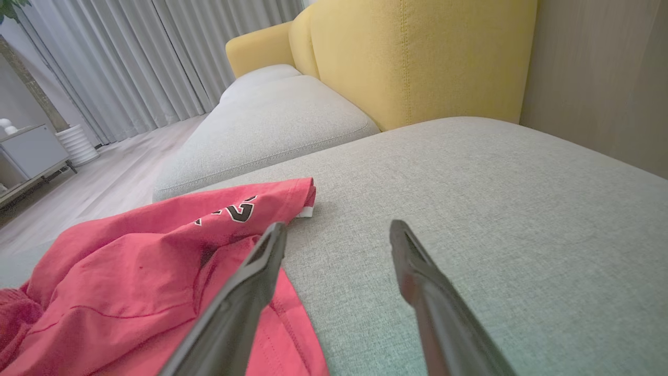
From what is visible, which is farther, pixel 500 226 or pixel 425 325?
pixel 500 226

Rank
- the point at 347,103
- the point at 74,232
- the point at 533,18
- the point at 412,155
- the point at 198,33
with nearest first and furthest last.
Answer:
the point at 74,232
the point at 412,155
the point at 533,18
the point at 347,103
the point at 198,33

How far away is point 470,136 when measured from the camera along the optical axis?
1.116ft

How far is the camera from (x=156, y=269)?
0.171 meters

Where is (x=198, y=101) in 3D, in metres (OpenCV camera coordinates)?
(-1.706, -1.346, 3.185)

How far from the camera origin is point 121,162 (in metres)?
2.205

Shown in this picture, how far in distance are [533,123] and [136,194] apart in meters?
1.872

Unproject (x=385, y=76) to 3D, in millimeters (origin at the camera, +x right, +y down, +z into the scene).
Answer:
(109, -282, 547)

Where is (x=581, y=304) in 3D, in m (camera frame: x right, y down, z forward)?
(0.143, 0.056, 0.142)

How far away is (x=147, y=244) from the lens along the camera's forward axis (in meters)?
0.174

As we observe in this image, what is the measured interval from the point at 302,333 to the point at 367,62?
0.635m

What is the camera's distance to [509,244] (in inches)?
7.17

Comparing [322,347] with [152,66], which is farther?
[152,66]

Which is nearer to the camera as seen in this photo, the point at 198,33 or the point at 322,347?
the point at 322,347

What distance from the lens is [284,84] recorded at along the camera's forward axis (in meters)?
1.144

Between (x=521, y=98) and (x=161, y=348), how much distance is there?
74.0cm

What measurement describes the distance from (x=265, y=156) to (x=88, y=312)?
435 mm

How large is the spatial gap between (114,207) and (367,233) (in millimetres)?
1748

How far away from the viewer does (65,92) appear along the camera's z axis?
2.804 meters

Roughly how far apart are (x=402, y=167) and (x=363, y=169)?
0.045 metres

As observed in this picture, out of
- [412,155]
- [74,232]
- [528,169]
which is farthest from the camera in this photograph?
[412,155]

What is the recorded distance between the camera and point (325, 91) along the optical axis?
887 millimetres

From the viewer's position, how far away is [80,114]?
2943 millimetres
